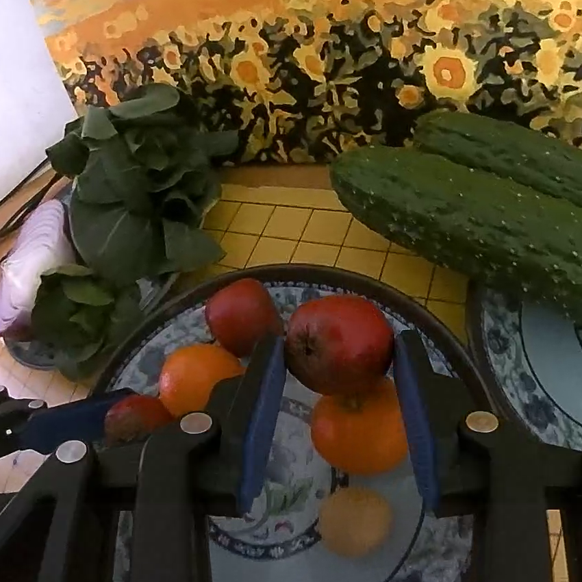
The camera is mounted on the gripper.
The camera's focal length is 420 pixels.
Quick check: width of the red apple at (339, 348)?
=> ~3 cm
What's the spatial distance between the blue patterned plate at (574, 385) and the orange at (194, 369)?
=> ~14 cm
Of the two, the blue patterned plate at (574, 385) and the red apple at (339, 348), which is closest to the camera?
=> The red apple
